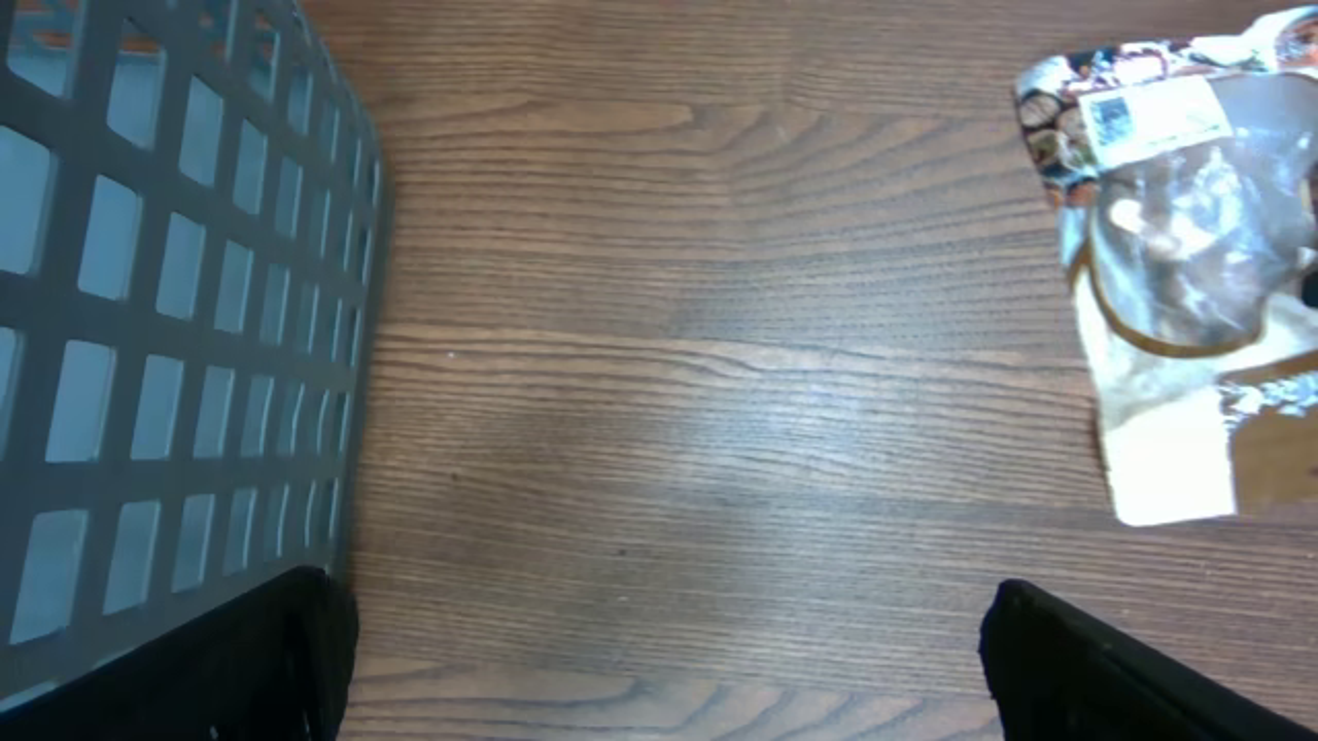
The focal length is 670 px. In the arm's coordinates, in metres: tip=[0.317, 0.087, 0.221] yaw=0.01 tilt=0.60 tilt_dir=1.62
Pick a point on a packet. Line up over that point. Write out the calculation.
Packet: at (1168, 124)
Where the gripper would land: (673, 508)
Gap right in the image: about 0.256 m
Gap up in the image: about 0.197 m
Image right, in the arm's axes = (cos(yaw), sin(yaw)) = (cos(0.01), sin(0.01)) = (1.000, 0.010)
Image up, in the arm's axes = (-sin(yaw), cos(yaw)) = (-0.010, 1.000)
Move = gap right * image right + gap up * image up = 0.256 * (1.000, 0.010) + 0.197 * (-0.010, 1.000) = (0.254, 0.200) m
Goal = tip + move = (0.317, 0.087) + (0.254, 0.200) = (0.571, 0.287) m
Length of the move = sqrt(0.254^2 + 0.200^2) = 0.323 m
Lined up already (within 0.02 m)? 0.323 >= 0.02, so no
